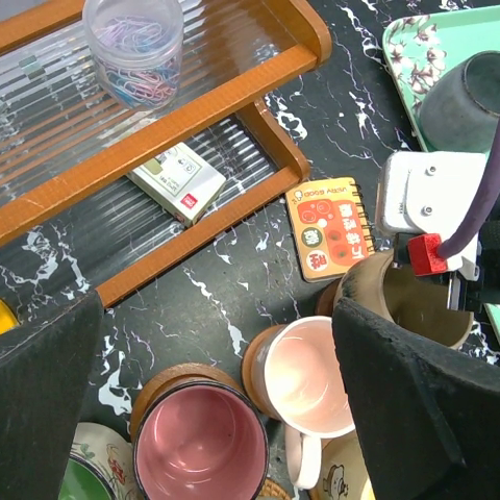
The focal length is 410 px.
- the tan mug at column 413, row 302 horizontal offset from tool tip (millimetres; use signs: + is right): 178
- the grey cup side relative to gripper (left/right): right
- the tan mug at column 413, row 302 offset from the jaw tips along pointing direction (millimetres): 125
